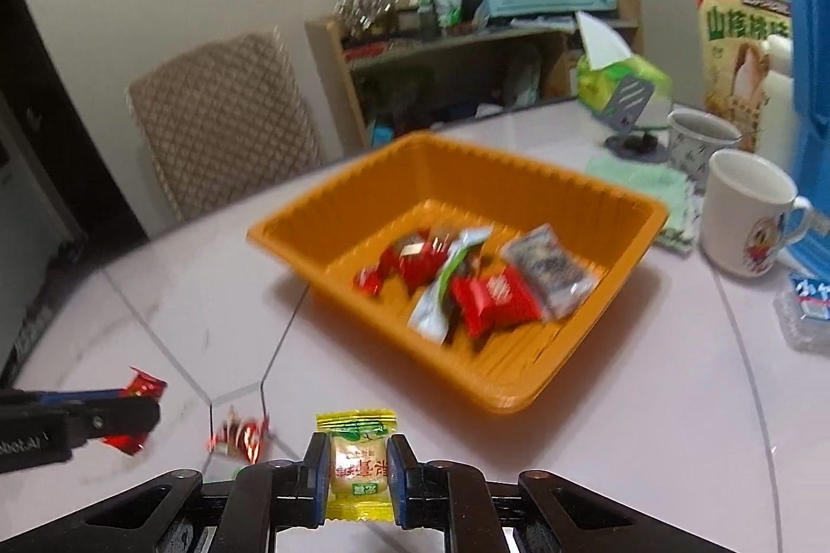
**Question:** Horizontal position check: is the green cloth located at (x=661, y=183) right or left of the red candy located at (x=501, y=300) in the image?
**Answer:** right

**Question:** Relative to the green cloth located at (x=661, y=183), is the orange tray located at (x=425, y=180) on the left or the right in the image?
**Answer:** left

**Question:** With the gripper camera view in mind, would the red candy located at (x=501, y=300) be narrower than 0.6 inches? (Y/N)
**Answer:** N

